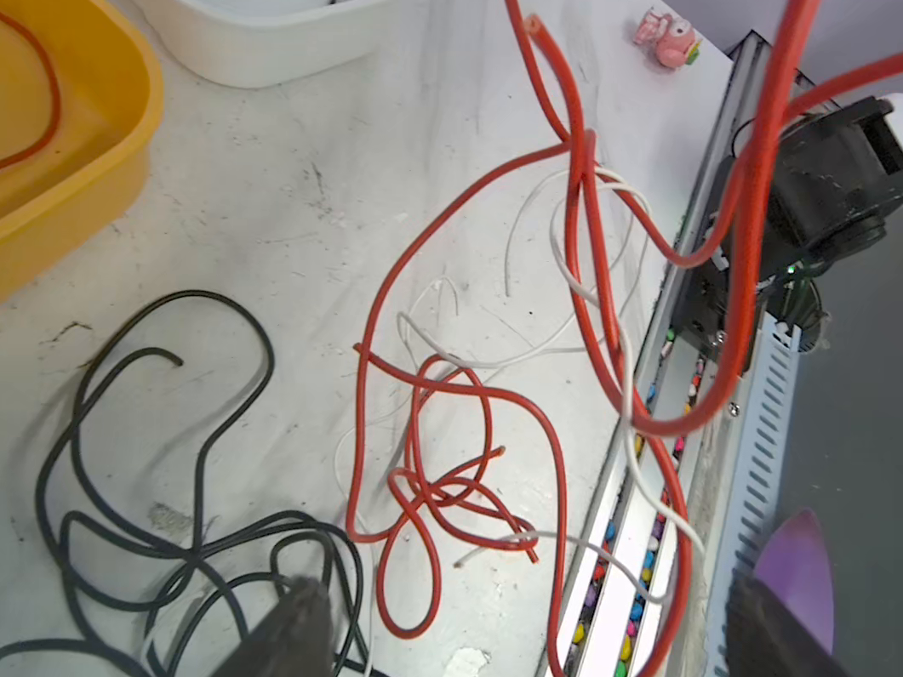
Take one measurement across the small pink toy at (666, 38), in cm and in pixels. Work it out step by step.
Physical span ≈ 5.9 cm
Endpoints: (638, 26), (697, 53)
Span in the image = sqrt((697 - 638)^2 + (53 - 26)^2) = 65 px
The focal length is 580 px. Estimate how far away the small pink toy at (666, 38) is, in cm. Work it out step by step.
Depth = focal length * physical span / span in the image = 580 * 5.9 / 65 = 52.6 cm
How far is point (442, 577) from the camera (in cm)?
29.0
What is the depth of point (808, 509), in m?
0.391
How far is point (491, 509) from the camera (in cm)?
31.3
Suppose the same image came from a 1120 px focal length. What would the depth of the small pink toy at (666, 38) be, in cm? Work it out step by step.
Depth = focal length * physical span / span in the image = 1120 * 5.9 / 65 = 101.7 cm
